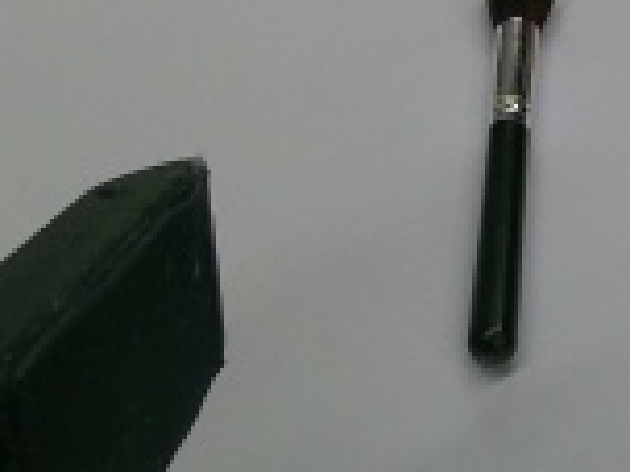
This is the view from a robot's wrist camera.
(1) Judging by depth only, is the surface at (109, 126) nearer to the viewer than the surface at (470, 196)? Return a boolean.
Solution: false
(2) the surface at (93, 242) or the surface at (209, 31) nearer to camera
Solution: the surface at (93, 242)
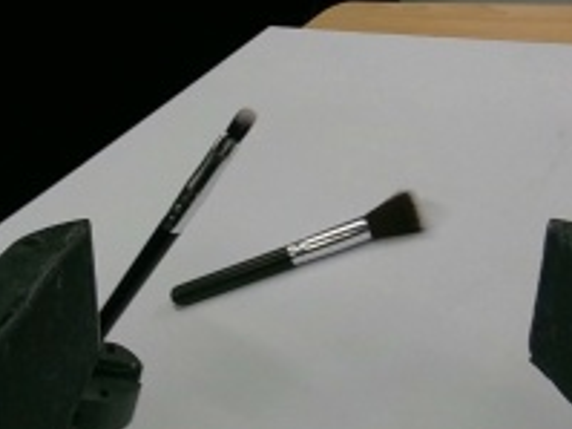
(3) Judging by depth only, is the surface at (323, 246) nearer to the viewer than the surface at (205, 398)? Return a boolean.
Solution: false
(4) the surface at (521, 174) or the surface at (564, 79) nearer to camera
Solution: the surface at (521, 174)
